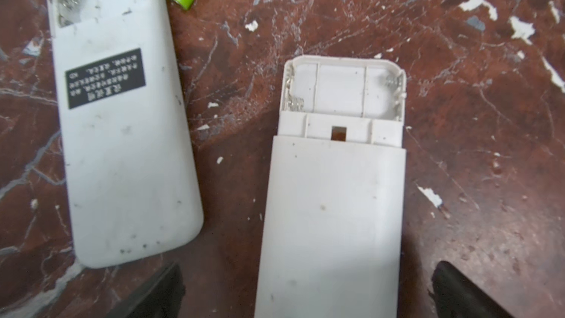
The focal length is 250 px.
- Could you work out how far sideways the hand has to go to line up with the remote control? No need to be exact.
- Roughly 10 mm right for the remote control.
